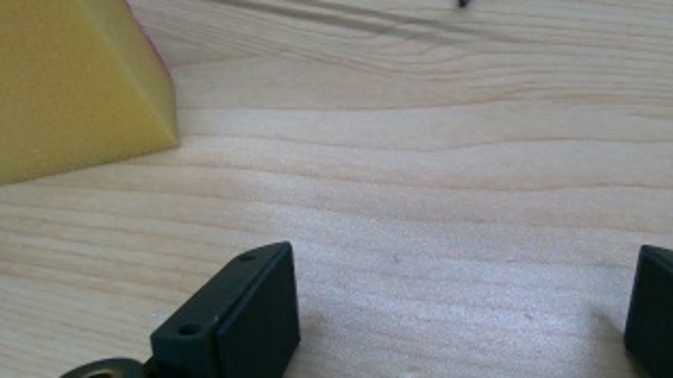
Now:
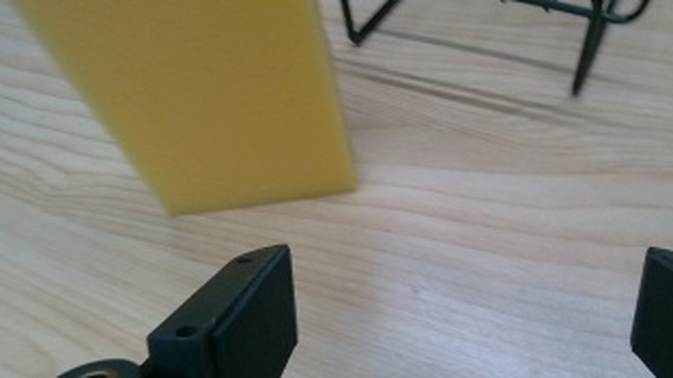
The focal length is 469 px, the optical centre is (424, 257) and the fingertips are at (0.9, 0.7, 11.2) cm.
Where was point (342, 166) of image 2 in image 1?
[156, 127]
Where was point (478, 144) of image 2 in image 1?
[341, 75]
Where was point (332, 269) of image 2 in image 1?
[142, 256]
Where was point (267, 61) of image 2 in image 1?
out of view
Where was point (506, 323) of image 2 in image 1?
[374, 306]
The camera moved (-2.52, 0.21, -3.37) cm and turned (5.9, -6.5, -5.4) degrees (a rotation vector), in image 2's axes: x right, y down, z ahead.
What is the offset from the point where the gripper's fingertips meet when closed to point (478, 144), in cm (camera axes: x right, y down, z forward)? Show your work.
Match in image 1: (341, 75)
Lens distortion: small
With the camera's turn undone = (341, 75) rotated by (-5.9, 6.5, 5.4) degrees = (411, 126)
Parallax in x = 411 - 478 = -67 px
Pixels from centre = 411 - 424 = -13 px
Depth = (focal length * move right - pixels from centre * move ahead) / parallax = (469 * (-2.52) - (-13) * (-3.37)) / (-67) = (-1181.88 - 43.81) / (-67) = -1225.69 / (-67) = 18.3 cm
Right of the camera = (x - centre x) * depth / focal length = (478 - 424) * 18.3 / 469 = 2.1 cm
Down from the camera = (y - centre y) * depth / focal length = (144 - 257) * 18.3 / 469 = -4.4 cm
From the fingertips = (right, down, depth) - fingertips = (2.1, -4.4, 18.3) - (0.9, 0.7, 11.2) = (1.2, -5.1, 7.1) cm
Between the fingers? no
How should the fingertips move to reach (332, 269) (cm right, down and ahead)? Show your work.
Match in image 1: (142, 256)
Lens distortion: small
With the camera's turn undone = (142, 256) rotated by (-5.9, 6.5, 5.4) degrees = (209, 280)
Parallax in x = 209 - 332 = -123 px
Pixels from centre = 209 - 424 = -215 px
Depth = (focal length * move right - pixels from centre * move ahead) / parallax = (469 * (-2.52) - (-215) * (-3.37)) / (-123) = (-1181.88 - 724.55) / (-123) = -1906.43 / (-123) = 15.5 cm
Right of the camera = (x - centre x) * depth / focal length = (332 - 424) * 15.5 / 469 = -3.0 cm
Down from the camera = (y - centre y) * depth / focal length = (269 - 257) * 15.5 / 469 = 0.4 cm
From the fingertips = (right, down, depth) - fingertips = (-3.0, 0.4, 15.5) - (0.9, 0.7, 11.2) = (-3.9, -0.3, 4.3) cm
Between the fingers? no
